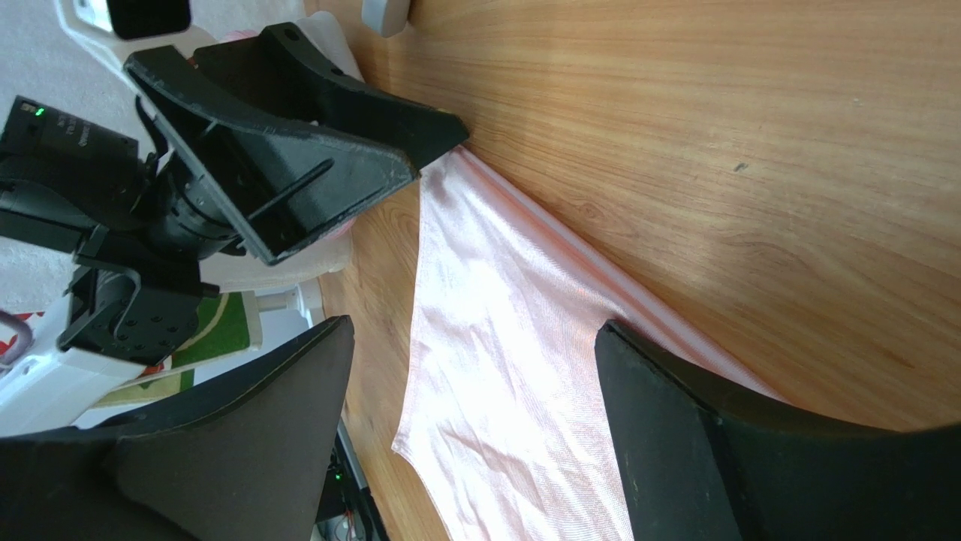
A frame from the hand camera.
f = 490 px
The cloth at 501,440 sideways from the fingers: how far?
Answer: Right: 14 mm
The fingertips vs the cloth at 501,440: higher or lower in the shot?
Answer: Higher
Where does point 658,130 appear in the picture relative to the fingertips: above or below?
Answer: Above
